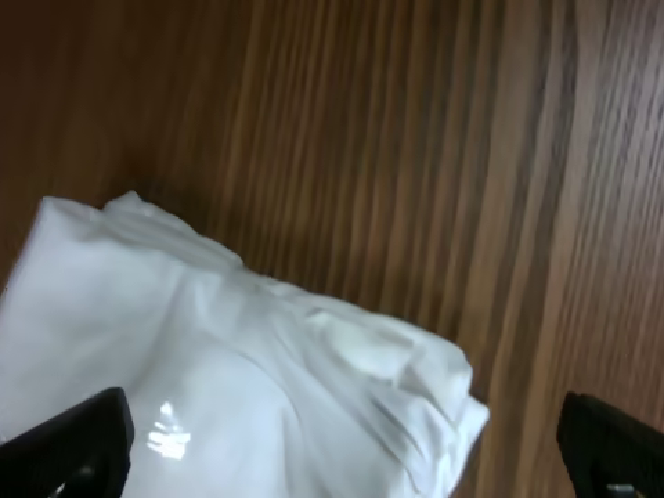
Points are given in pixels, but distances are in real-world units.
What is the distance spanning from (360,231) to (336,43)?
3.15 inches

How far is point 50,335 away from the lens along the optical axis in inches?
6.42

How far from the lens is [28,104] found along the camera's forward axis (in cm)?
21.4

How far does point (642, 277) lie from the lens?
165 mm

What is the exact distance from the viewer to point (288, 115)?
19.1 cm

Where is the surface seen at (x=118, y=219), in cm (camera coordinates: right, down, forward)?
(-7.9, -1.1, 17.0)

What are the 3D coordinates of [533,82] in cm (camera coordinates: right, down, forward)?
(8.1, -6.7, 17.4)

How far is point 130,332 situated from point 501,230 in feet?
0.469

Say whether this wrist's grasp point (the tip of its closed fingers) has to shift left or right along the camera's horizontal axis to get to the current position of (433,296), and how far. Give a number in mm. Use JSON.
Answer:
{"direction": "right", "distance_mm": 36}

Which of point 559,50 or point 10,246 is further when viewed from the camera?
point 10,246

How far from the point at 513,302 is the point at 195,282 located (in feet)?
0.394

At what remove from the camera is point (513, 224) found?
17.4 cm

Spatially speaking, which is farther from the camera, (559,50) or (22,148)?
(22,148)

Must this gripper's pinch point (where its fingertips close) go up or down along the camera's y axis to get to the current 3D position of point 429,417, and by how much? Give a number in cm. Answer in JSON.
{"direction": "down", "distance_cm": 2.2}

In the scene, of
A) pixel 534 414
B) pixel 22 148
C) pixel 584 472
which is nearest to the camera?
pixel 584 472

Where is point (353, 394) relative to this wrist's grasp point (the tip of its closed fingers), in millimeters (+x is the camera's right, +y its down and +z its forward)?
(2, 15, 56)

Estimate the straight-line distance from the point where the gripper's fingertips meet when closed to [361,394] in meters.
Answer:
0.058

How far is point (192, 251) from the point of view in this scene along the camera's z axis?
167 millimetres

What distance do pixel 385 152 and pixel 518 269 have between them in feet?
0.233

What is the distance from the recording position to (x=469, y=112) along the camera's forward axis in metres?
0.178

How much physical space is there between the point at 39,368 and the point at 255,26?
158mm

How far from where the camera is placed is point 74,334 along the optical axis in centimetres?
16.2

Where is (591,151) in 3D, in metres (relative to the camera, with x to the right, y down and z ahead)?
(0.102, -0.038, 0.169)

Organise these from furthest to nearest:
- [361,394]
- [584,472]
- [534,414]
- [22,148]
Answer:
[22,148] > [534,414] > [361,394] > [584,472]

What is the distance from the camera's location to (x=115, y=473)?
8.9cm

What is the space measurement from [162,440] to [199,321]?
0.132 feet

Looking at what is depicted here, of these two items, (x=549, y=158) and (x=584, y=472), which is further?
(x=549, y=158)
